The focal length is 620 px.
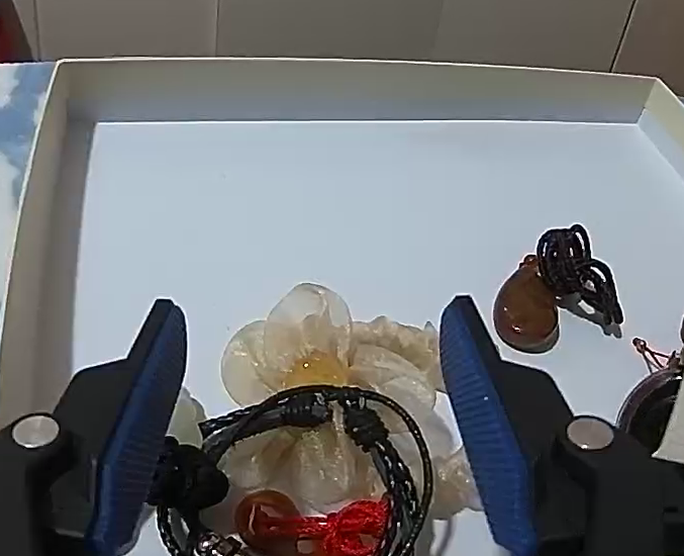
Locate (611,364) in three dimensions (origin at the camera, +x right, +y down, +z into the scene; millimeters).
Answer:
(103, 37, 225)

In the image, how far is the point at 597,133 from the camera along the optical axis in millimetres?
331

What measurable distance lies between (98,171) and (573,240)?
0.195 m

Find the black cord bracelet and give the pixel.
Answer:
[301, 487]

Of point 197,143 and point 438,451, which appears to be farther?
point 197,143

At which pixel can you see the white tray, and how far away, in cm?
[311,93], 28.2 cm

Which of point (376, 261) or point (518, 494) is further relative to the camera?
point (376, 261)

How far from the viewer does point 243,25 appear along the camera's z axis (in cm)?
98.7

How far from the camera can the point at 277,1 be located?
964 mm

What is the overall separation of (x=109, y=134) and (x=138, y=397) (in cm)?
20.3

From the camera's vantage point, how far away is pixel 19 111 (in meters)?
0.262

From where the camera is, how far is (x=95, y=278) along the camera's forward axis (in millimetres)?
212

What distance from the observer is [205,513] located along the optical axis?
0.158 meters

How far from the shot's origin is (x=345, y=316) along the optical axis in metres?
0.192

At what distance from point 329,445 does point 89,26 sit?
0.988 meters

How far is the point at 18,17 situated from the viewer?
0.884 metres

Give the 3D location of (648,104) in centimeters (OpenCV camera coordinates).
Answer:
(18.7, -9.7, 33.5)

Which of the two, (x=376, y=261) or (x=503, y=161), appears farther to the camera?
(x=503, y=161)

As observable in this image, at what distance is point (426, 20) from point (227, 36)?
0.358 meters
